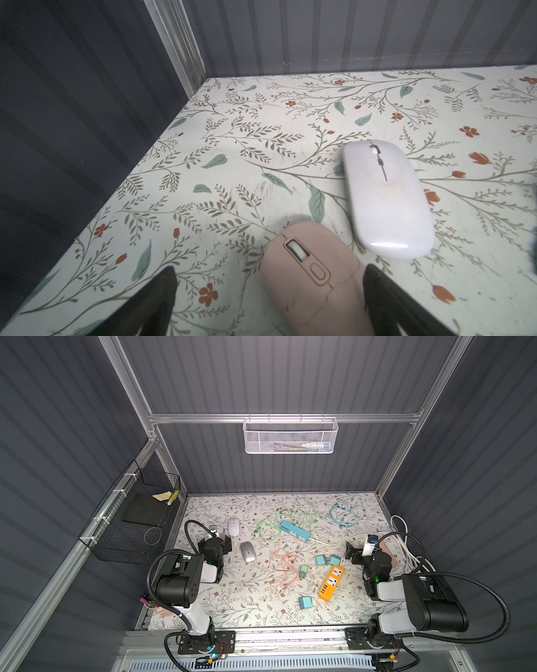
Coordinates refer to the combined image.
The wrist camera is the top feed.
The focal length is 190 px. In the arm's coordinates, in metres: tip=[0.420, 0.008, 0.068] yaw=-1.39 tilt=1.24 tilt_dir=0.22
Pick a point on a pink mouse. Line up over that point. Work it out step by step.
Pink mouse: pixel (314, 279)
Where the gripper would land: (274, 288)
Error right in the picture ≈ 0.024 m
Error up in the picture ≈ 0.003 m
Picture right, in the arm's axes = (cos(yaw), sin(yaw)) = (cos(-1.39), sin(-1.39)) = (0.180, -0.984)
Picture up, in the arm's axes = (-sin(yaw), cos(yaw)) = (0.984, 0.180)
Move = error right × picture right + error up × picture up = 0.024 × (0.180, -0.984) + 0.003 × (0.984, 0.180) = (0.007, -0.023) m
Target = tip + move = (0.420, 0.008) + (0.007, -0.023) = (0.427, -0.015) m
Length of the move = √(0.007² + (-0.023)²) = 0.024 m
Already lined up (within 0.02 m)? 0.024 ≥ 0.02, so no
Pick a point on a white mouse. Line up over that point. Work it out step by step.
White mouse: pixel (386, 197)
Where the gripper would land: (274, 288)
Error right in the picture ≈ 0.090 m
Error up in the picture ≈ 0.057 m
Picture right, in the arm's axes = (cos(yaw), sin(yaw)) = (cos(-1.39), sin(-1.39)) = (0.180, -0.984)
Picture up, in the arm's axes = (-sin(yaw), cos(yaw)) = (0.984, 0.180)
Move = error right × picture right + error up × picture up = 0.090 × (0.180, -0.984) + 0.057 × (0.984, 0.180) = (0.072, -0.078) m
Target = tip + move = (0.420, 0.008) + (0.072, -0.078) = (0.492, -0.070) m
Length of the move = √(0.072² + (-0.078)²) = 0.106 m
Already lined up (within 0.02 m)? 0.106 ≥ 0.02, so no
